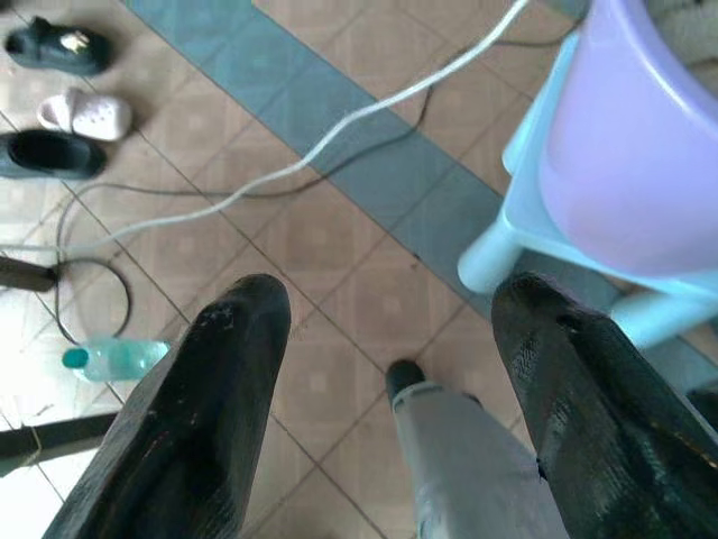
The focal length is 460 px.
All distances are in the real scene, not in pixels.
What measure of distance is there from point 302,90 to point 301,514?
0.761 meters

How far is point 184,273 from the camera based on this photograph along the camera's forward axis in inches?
33.08

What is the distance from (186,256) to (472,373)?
1.820 feet

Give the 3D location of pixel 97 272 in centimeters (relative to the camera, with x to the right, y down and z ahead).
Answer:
(-50.5, 0.1, 86.4)

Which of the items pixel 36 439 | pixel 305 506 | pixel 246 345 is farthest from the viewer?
pixel 305 506

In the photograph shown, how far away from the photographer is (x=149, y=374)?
68mm

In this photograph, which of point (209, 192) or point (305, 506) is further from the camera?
point (209, 192)

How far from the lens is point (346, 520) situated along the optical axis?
71.3 centimetres

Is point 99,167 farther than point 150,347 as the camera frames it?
Yes

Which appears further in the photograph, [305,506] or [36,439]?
[305,506]

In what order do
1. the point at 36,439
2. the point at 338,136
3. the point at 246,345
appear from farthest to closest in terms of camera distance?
1. the point at 338,136
2. the point at 36,439
3. the point at 246,345

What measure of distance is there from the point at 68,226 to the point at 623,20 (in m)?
0.974

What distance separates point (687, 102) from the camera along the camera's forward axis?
0.210 m

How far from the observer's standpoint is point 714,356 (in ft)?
2.224

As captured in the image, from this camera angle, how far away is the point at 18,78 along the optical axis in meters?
0.967

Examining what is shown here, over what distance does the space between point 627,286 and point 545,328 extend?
2.471ft

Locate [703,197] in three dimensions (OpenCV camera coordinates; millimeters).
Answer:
(197, -43, 256)

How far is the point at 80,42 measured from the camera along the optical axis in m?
0.899

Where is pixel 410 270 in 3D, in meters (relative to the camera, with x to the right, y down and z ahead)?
(0.086, -0.002, 0.785)

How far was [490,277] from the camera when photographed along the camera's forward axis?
708mm

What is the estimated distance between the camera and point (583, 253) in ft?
1.504

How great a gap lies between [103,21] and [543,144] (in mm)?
986

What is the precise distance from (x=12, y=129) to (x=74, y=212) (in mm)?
251
